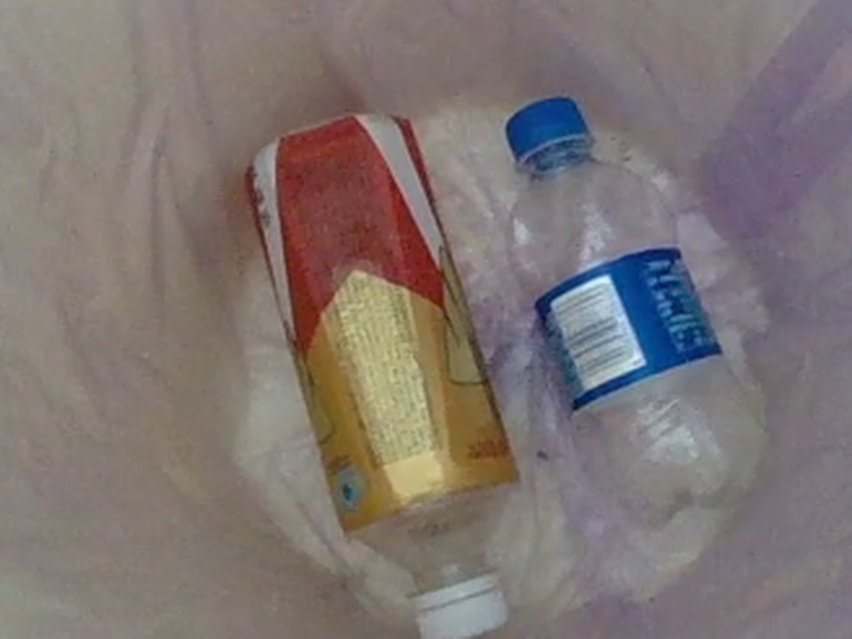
Which way in the image should the pink liner at (14, 120) be dragged so it ends up nearer the red-and-gold-labelled bottle at (377, 354), left or right?
right
Suppose the pink liner at (14, 120) is dragged straight away from the blue-capped bottle at (635, 341). Which way does it move in the camera's view, left or right?
left
Suppose a grasp at the current spot misses the blue-capped bottle at (635, 341). Seen from the camera, which side of the empty grasp is the blue-capped bottle at (635, 341) on, right or left?
right
